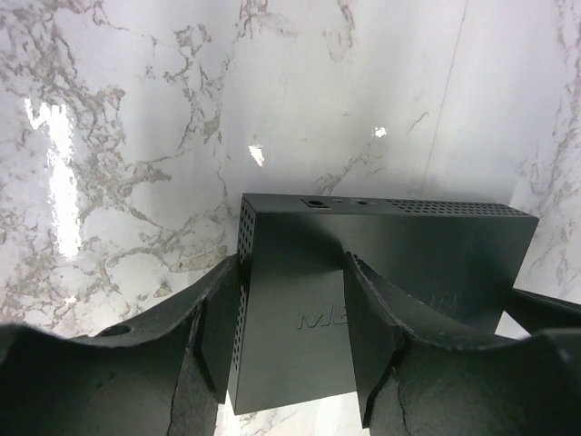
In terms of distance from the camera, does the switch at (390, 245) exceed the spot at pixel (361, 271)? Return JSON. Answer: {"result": true}
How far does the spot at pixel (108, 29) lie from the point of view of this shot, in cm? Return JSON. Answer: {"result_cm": 11.9}
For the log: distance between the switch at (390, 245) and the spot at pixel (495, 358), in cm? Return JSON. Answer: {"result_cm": 11.8}
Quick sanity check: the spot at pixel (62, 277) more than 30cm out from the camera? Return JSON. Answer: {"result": false}
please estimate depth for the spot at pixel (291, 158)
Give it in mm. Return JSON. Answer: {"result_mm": 158}
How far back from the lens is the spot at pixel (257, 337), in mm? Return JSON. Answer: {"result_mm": 150}
